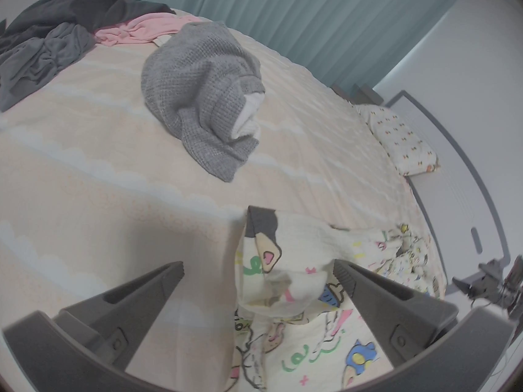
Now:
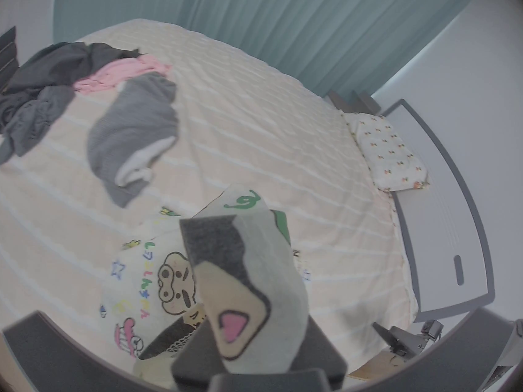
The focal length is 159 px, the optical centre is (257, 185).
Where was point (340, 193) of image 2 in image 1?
[384, 174]
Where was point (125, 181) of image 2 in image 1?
[239, 133]
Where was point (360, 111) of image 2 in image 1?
[367, 102]
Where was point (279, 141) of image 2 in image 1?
[333, 122]
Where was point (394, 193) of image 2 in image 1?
[408, 178]
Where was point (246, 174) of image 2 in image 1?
[333, 148]
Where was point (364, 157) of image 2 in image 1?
[381, 144]
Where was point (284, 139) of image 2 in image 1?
[335, 121]
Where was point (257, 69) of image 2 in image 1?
[278, 58]
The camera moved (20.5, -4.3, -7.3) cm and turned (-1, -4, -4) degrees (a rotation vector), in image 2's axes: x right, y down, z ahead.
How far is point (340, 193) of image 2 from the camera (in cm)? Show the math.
In image 1: (384, 174)
Lens distortion: too large to triangulate
Depth by eye ≈ 52.1 cm
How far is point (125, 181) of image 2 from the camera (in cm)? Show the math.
In image 1: (239, 133)
Lens distortion: too large to triangulate
Depth by eye ≈ 20.9 cm
